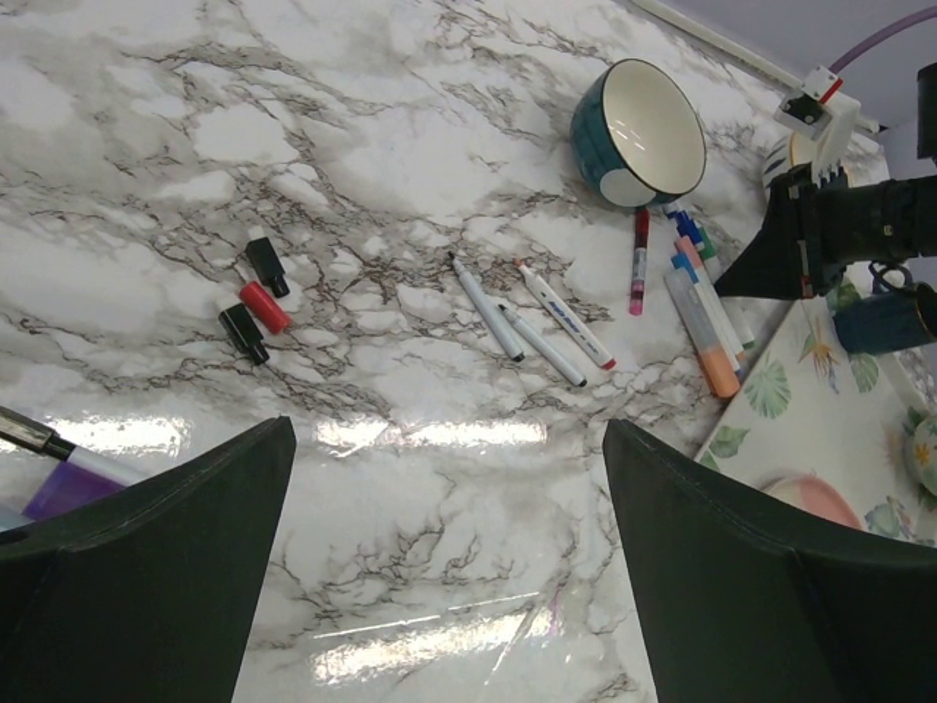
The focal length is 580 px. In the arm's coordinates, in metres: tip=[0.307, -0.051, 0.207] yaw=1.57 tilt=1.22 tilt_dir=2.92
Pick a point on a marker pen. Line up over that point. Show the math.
Marker pen: pixel (558, 308)
Going straight down, the gripper lands at: (285, 480)
Gap right in the picture ≈ 0.182 m
Gap up in the picture ≈ 0.129 m
Picture right, in the arm's axes = (cos(yaw), sin(yaw)) = (cos(1.57), sin(1.57)) = (0.001, 1.000)
Picture up, in the arm's axes = (-sin(yaw), cos(yaw)) = (-1.000, 0.001)
Move = gap right · picture right + gap up · picture up = 0.182 · (0.001, 1.000) + 0.129 · (-1.000, 0.001) = (-0.129, 0.182) m
Target = tip + move = (0.307, -0.051) + (-0.129, 0.182) = (0.178, 0.131) m
Distance to move = √((-0.129)² + 0.182²) = 0.223 m
Already lined up (within 0.02 m)? 0.223 ≥ 0.02, so no
